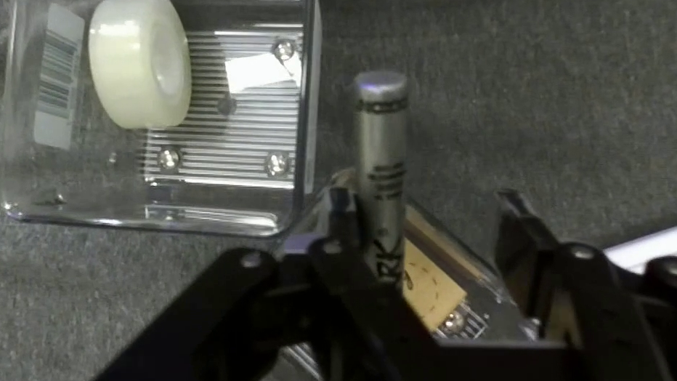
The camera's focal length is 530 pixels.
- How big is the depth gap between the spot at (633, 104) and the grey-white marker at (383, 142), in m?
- 0.095 m
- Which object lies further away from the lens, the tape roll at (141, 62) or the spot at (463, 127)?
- the spot at (463, 127)
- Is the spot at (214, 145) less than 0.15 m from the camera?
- no
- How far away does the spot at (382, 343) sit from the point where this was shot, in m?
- 0.088 m
